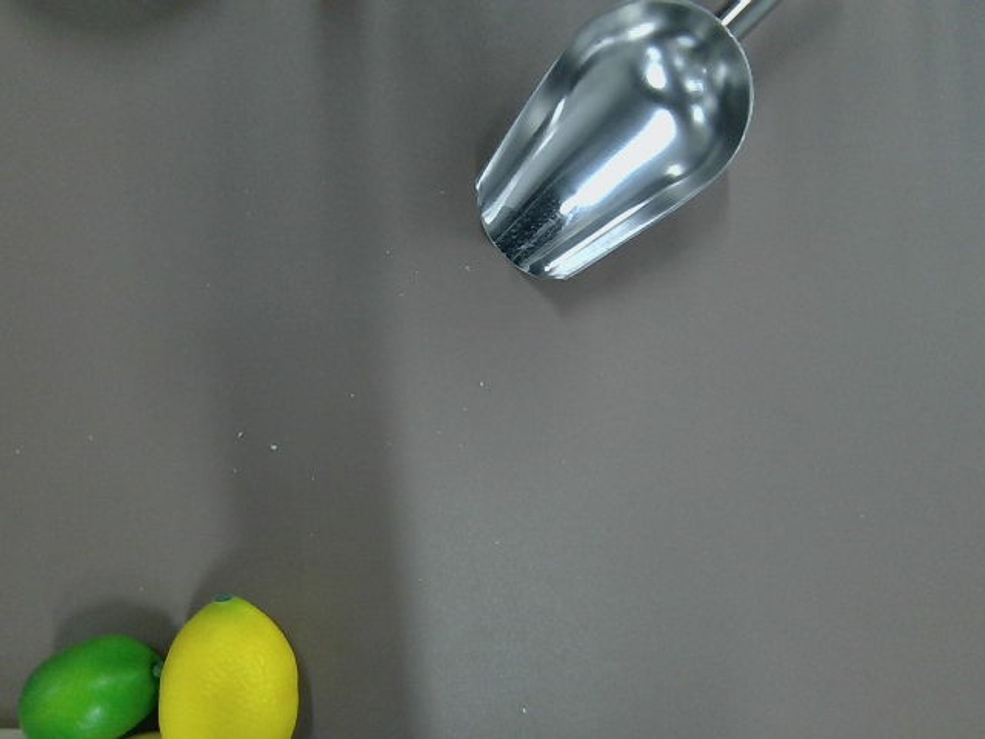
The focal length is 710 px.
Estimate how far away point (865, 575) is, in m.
0.384
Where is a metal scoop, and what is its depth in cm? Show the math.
Pixel: (641, 111)
Endpoints: (554, 63), (710, 181)
Span in pixels = sqrt((710 - 554)^2 + (181 - 63)^2) = 196 px
Actual span: about 9.5 cm
Depth = focal length * actual span / span in pixels = 710 * 9.5 / 196 = 34.4 cm
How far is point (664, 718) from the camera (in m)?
0.388
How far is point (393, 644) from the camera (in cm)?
38.9
